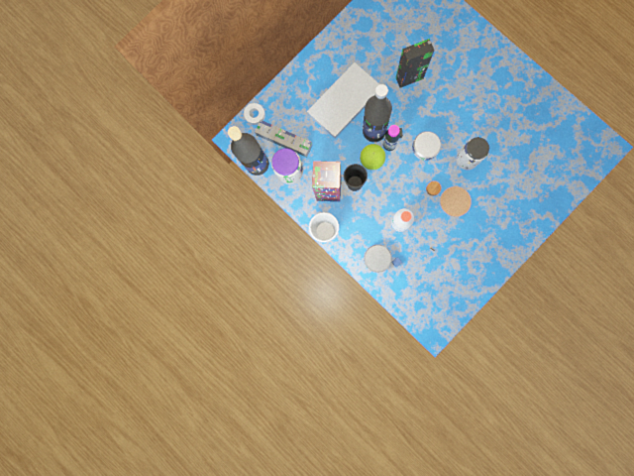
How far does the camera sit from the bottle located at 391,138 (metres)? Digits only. 1.31
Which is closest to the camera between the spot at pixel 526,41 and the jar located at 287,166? jar located at 287,166
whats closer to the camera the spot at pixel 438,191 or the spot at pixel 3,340 spot at pixel 438,191
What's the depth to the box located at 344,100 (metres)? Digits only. 1.42
